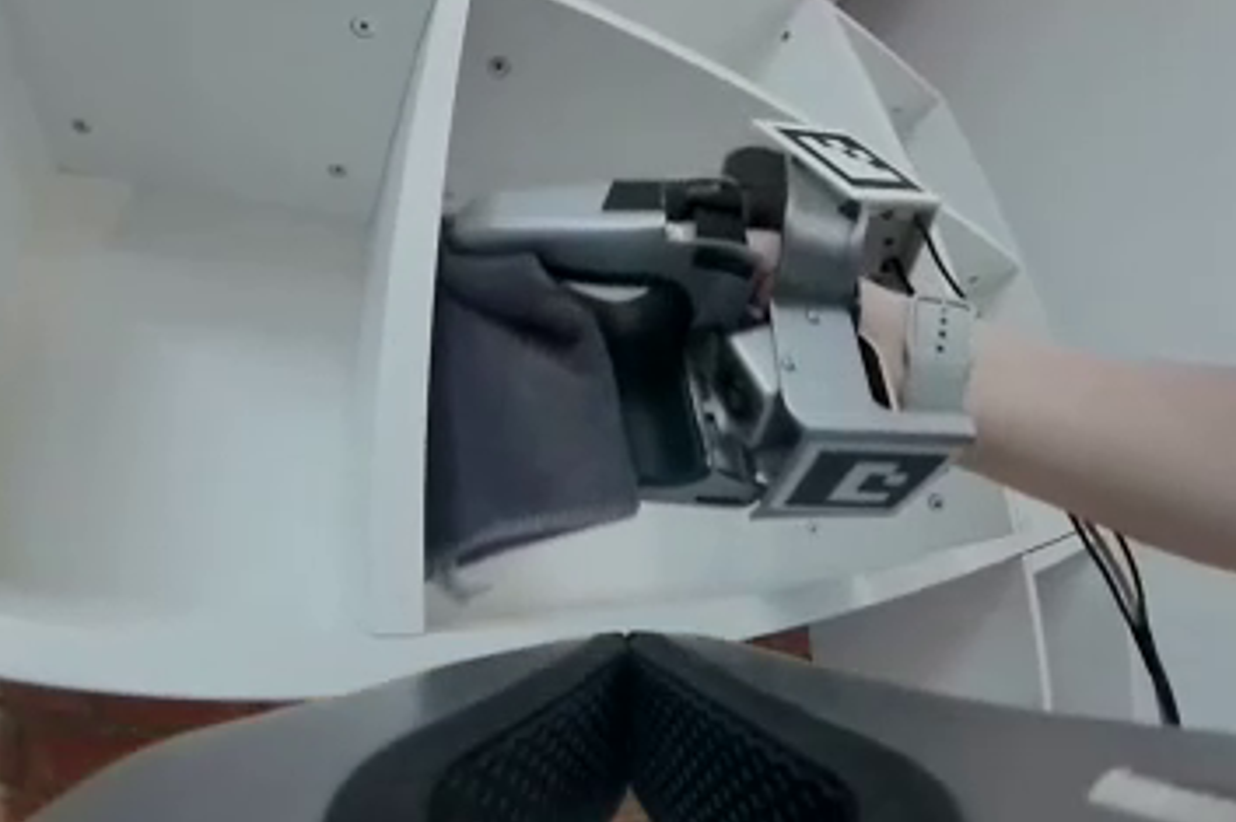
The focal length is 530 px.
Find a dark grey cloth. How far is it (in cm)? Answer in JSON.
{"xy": [526, 428], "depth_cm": 16.1}
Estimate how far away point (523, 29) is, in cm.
27.3
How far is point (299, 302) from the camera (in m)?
0.367
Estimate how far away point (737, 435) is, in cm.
18.1
